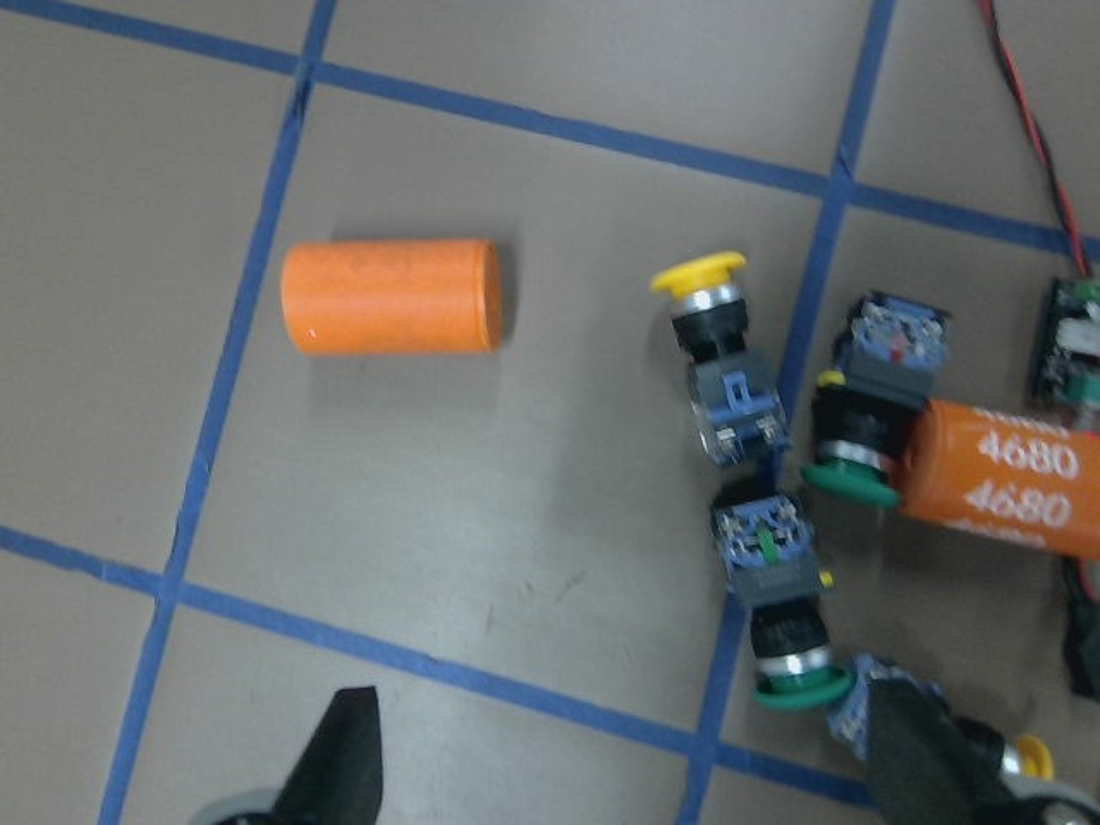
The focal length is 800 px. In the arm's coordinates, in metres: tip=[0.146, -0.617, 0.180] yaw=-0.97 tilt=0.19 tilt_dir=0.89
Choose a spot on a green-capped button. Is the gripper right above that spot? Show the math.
Green-capped button: pixel (870, 421)
Going straight down, the gripper lands at: (612, 580)
Gap right in the image ≈ 0.100 m
Gap up in the image ≈ 0.063 m
Image right, in the arm's axes = (cos(yaw), sin(yaw)) = (cos(-0.97), sin(-0.97)) = (0.565, -0.825)
Image up, in the arm's axes = (-sin(yaw), cos(yaw)) = (0.825, 0.565)
Move = gap right × image right + gap up × image up = 0.100 × (0.565, -0.825) + 0.063 × (0.825, 0.565) = (0.108, -0.047) m
Goal = tip + move = (0.146, -0.617) + (0.108, -0.047) = (0.254, -0.664) m
Length of the move = √(0.108² + (-0.047)²) = 0.118 m
Lined up (within 0.02 m)? 0.118 ≥ 0.02, so no
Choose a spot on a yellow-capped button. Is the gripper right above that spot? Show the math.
Yellow-capped button: pixel (707, 327)
Going straight down, the gripper lands at: (612, 580)
Gap right in the image ≈ 0.038 m
Gap up in the image ≈ 0.100 m
Image right, in the arm's axes = (cos(yaw), sin(yaw)) = (cos(-0.97), sin(-0.97)) = (0.565, -0.825)
Image up, in the arm's axes = (-sin(yaw), cos(yaw)) = (0.825, 0.565)
Move = gap right × image right + gap up × image up = 0.038 × (0.565, -0.825) + 0.100 × (0.825, 0.565) = (0.104, 0.025) m
Goal = tip + move = (0.146, -0.617) + (0.104, 0.025) = (0.250, -0.592) m
Length of the move = √(0.104² + 0.025²) = 0.107 m
Lined up (within 0.02 m)? 0.107 ≥ 0.02, so no
